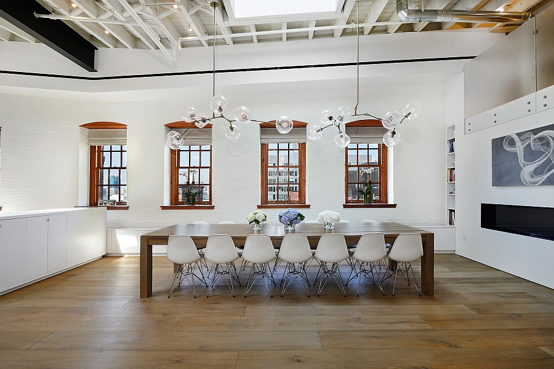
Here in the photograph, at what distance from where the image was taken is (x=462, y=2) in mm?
5004

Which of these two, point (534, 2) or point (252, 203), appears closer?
point (534, 2)

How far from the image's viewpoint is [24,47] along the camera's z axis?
5.86m

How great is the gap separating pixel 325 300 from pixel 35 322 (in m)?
3.06

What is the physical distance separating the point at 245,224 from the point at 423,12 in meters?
4.17

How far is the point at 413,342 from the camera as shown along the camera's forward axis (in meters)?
2.71

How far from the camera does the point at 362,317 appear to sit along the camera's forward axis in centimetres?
329

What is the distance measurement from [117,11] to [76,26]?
148cm

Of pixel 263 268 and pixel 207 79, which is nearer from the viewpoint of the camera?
pixel 263 268

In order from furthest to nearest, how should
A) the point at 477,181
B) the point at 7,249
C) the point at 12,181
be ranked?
the point at 12,181 → the point at 477,181 → the point at 7,249

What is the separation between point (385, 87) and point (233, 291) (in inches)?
205

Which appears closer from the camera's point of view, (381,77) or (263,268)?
(263,268)

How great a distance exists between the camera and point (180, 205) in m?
7.19

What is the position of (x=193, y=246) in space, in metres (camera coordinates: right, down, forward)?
(-1.04, 0.77, 3.97)

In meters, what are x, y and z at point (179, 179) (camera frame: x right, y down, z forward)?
(-2.21, -0.12, 7.24)

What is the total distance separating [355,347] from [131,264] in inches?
180

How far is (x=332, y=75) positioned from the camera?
19.4 feet

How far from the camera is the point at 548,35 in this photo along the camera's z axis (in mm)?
4254

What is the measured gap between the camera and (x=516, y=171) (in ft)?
15.3

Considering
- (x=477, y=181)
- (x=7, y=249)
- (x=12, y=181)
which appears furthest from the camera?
(x=12, y=181)

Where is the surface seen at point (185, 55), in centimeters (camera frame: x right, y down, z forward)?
(-173, -245, 606)

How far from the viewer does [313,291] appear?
4.18 meters

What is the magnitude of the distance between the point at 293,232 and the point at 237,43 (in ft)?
12.7
